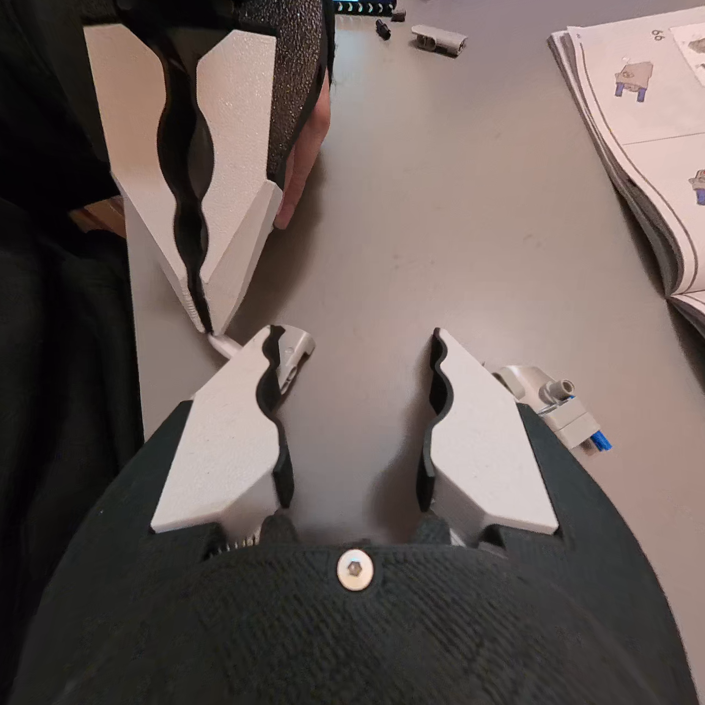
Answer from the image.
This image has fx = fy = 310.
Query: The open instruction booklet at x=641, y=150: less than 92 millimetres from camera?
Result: no
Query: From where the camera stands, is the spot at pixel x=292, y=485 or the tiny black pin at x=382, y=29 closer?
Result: It looks like the spot at pixel x=292, y=485 is nearer.
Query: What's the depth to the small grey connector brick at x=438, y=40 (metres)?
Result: 0.213 metres or so.
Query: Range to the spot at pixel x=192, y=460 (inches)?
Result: Roughly 2.8 inches from the viewpoint.
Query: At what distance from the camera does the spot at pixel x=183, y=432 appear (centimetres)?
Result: 7.9 centimetres or so.
